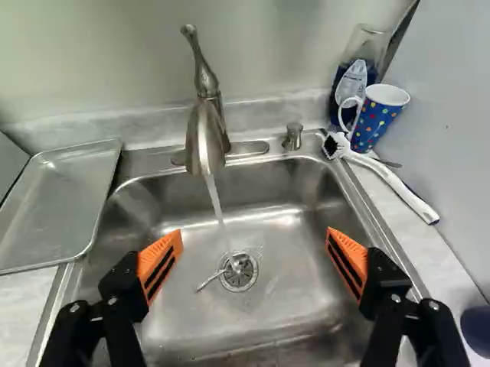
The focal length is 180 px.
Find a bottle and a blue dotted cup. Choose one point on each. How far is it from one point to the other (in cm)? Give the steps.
Bottle: at (368, 42), depth ≈ 37.9 cm
Blue dotted cup: at (385, 101), depth ≈ 37.8 cm
Offset in the image plane ≈ 13.1 cm
Depth offset = 37.9 - 37.8 = 0.1 cm
Distance = √(offset in the image plane² + depth offset²) = √(13.1² + 0.1²) = 13.1 cm
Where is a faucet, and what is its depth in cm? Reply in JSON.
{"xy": [208, 145], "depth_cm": 22.6}
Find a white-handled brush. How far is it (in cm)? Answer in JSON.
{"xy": [335, 144], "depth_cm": 43.6}
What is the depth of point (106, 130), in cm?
46.5
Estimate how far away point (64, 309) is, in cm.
9.6
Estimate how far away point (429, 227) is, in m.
0.356
